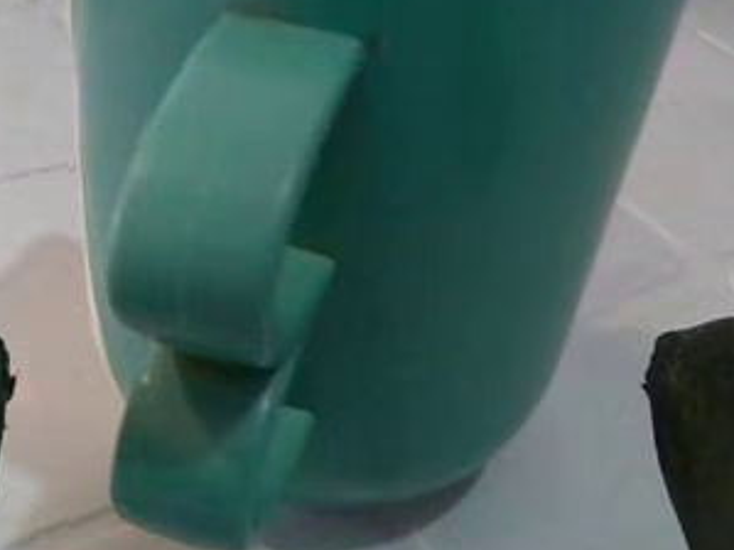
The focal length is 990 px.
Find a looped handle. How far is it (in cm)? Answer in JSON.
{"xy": [231, 195], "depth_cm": 8.6}
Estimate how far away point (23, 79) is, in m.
0.279
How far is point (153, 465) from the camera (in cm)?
9.8
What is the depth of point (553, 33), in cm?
10.1
